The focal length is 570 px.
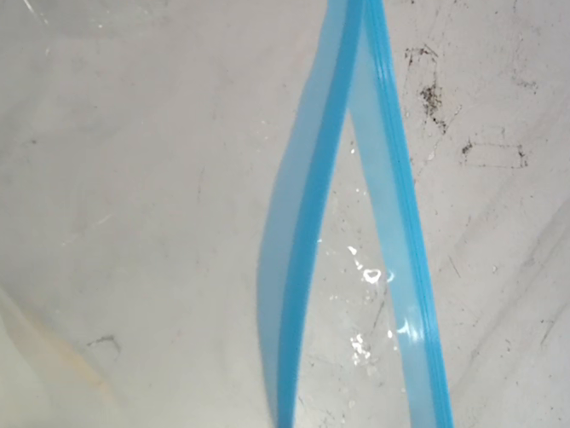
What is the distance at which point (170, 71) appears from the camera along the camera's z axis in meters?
0.260

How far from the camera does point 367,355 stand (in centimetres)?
31.1

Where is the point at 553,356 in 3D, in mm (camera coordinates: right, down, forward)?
(168, 81, 368)

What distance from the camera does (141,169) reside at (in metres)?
0.257

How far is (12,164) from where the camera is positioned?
236 mm

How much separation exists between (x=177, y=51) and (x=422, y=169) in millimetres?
148

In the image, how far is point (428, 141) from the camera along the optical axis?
12.72 inches

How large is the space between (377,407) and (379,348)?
2.9 centimetres

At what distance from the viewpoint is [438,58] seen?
324 millimetres

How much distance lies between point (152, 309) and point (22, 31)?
0.409 ft

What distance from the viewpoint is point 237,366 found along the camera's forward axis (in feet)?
0.920

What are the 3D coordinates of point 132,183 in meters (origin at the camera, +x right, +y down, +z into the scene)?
(-0.068, -0.014, 0.256)

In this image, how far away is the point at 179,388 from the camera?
27.0cm
